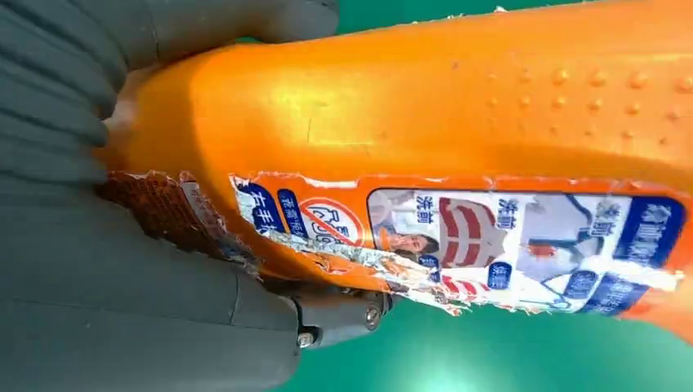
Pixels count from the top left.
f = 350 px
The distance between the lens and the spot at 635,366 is 204 mm.
